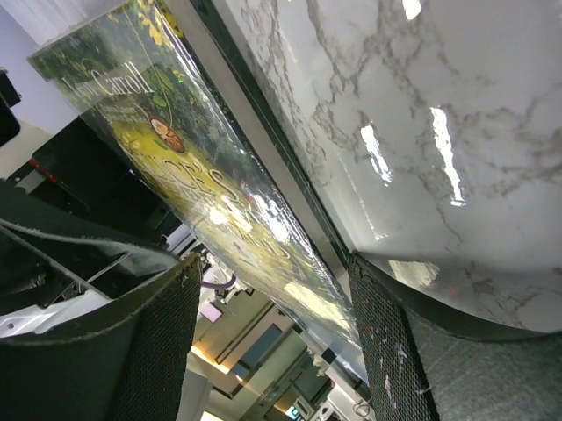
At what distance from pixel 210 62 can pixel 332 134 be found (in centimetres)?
3.8

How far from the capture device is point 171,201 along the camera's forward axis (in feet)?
0.846

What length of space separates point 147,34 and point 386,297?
0.098 metres

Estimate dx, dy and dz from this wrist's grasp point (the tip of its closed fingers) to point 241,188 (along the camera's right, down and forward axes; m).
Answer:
(-0.013, -0.030, -0.011)

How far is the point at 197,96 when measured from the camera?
0.101 meters

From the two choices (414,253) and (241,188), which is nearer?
(414,253)

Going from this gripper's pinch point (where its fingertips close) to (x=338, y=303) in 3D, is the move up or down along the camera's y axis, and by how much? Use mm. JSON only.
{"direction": "down", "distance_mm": 27}

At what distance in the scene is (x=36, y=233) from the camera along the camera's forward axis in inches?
7.26

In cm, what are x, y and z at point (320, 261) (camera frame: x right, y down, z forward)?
(1.7, 2.1, 14.5)

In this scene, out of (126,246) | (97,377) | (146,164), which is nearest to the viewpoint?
(97,377)

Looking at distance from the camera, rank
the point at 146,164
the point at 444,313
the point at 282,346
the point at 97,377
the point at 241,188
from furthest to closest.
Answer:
1. the point at 282,346
2. the point at 146,164
3. the point at 241,188
4. the point at 444,313
5. the point at 97,377

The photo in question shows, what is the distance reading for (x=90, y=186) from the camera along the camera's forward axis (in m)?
0.238

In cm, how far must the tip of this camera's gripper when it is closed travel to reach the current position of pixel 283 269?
5.5

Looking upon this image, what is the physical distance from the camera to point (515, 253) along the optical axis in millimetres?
68

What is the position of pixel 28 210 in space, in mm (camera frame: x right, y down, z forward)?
(-140, -1, 190)

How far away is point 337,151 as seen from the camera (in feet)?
0.295

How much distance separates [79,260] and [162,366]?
0.436 feet

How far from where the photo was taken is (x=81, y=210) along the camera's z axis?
23.7 cm

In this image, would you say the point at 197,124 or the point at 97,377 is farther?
the point at 197,124

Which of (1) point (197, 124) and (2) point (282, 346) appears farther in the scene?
(2) point (282, 346)

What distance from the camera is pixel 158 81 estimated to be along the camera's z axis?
0.111m

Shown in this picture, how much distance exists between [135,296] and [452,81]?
92mm

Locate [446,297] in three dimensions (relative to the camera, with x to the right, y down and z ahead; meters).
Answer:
(0.053, 0.027, 0.108)

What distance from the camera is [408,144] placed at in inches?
2.63

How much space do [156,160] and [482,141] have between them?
17.6 centimetres

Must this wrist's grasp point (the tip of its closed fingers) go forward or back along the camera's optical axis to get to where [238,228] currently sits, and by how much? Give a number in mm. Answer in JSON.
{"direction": "forward", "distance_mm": 44}

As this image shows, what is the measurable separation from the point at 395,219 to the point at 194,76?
68 mm
